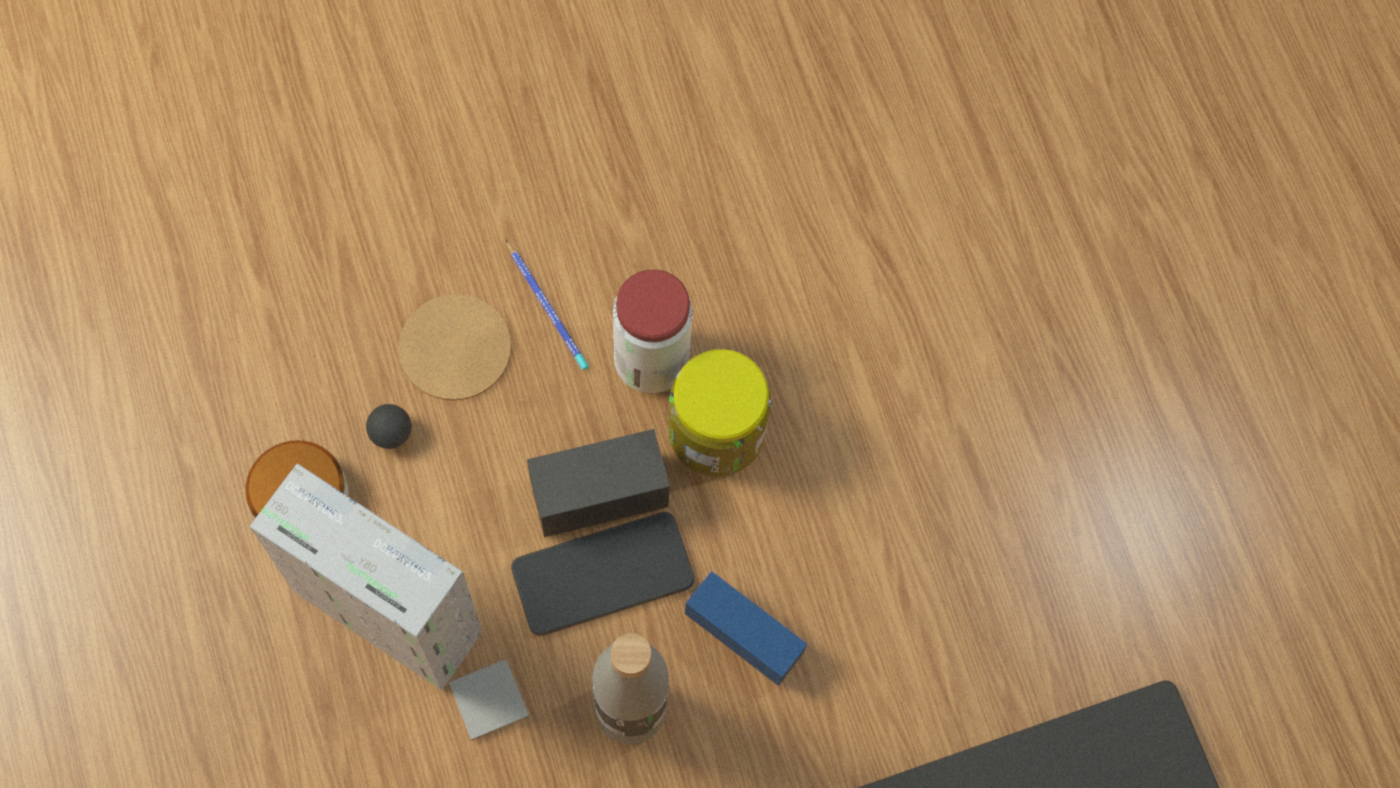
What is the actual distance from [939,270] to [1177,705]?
1.457ft

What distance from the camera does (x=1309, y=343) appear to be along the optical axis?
1.841 m

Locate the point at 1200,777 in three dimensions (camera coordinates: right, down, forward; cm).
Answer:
(42.1, 32.3, 169.5)

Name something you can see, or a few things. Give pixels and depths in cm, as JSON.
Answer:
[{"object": "phone", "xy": [602, 573], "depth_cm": 174.0}, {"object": "bottle", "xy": [630, 690], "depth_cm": 154.1}]

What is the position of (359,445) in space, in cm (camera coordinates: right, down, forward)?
(-30.1, 4.6, 177.9)

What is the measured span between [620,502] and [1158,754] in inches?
19.78

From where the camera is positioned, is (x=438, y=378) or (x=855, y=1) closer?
(x=438, y=378)

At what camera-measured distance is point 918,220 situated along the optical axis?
1868 mm

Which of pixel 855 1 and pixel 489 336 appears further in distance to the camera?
pixel 855 1

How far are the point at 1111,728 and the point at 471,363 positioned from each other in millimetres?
642

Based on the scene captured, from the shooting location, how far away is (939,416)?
180.6cm

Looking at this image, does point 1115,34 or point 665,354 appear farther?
point 1115,34

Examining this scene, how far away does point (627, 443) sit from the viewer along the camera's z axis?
1720mm

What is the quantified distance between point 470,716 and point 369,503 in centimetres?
21.1

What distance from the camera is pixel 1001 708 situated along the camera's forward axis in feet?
5.647

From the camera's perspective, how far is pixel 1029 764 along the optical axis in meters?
1.694

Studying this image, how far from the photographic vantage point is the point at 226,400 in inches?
70.43

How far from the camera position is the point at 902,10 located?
1940 mm
